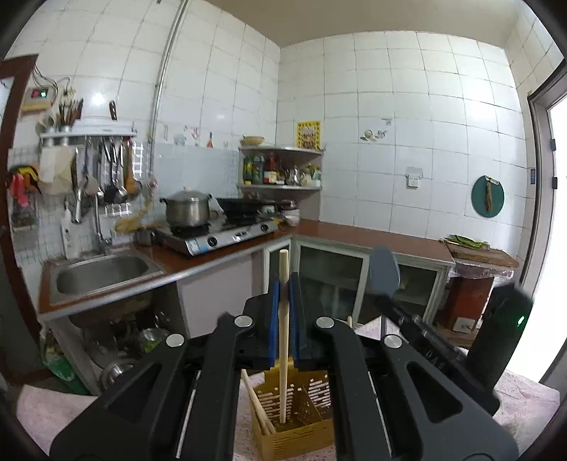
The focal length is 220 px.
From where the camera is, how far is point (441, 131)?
4.298 ft

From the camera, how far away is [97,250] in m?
0.831

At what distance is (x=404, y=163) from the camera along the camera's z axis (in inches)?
60.73

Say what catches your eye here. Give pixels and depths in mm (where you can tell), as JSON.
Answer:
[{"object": "spatula blade", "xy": [384, 269]}, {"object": "steel sink", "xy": [103, 276], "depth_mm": 709}, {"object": "pale wooden stick", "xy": [283, 337]}, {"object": "steel pot", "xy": [187, 209], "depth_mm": 1011}, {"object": "yellow slotted utensil holder", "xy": [301, 435]}]

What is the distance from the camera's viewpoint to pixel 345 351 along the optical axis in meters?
0.061

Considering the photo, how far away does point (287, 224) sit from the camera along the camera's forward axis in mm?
1802

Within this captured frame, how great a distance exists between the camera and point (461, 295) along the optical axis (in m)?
1.110

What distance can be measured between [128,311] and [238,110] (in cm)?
166.6

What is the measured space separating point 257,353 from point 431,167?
6.171 ft

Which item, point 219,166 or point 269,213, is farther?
point 269,213

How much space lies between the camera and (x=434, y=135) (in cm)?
135.3

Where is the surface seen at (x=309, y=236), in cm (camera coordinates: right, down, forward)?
(18.0, 6.9, 149.1)

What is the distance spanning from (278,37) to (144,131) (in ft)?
5.816

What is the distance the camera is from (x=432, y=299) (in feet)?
3.485

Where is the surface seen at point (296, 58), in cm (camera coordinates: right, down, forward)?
(14.3, -179.9, 185.2)

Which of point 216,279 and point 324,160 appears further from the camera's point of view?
point 324,160

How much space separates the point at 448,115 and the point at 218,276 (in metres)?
2.056
